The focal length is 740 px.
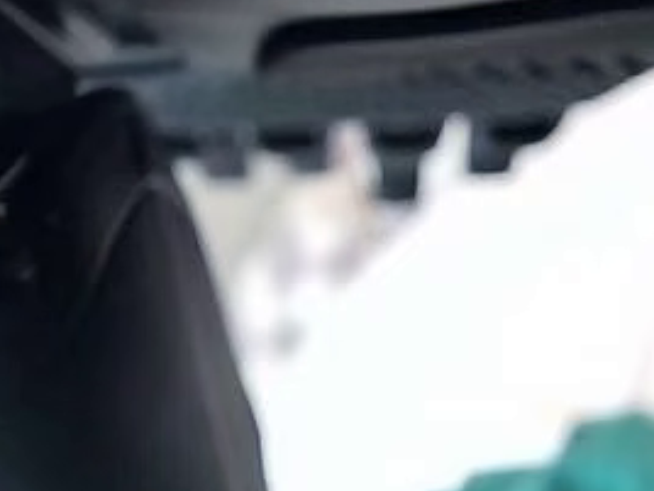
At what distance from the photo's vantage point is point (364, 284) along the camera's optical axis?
810 millimetres

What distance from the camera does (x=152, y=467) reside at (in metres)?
0.063

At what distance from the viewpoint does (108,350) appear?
0.195ft

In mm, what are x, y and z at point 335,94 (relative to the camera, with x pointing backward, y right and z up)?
(-69, 1, 14)

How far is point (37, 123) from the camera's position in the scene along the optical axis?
0.058 m

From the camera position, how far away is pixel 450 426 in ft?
1.594

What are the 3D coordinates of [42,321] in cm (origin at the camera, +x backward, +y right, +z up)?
(-5.5, -2.2, -0.6)

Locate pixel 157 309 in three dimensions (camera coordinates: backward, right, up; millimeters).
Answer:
(-64, -15, -6)

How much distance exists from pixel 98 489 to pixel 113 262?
0.019 meters

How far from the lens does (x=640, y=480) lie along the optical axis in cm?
24.1

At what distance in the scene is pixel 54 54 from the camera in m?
0.060

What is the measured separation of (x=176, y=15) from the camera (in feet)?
0.186

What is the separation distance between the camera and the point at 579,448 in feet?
0.879
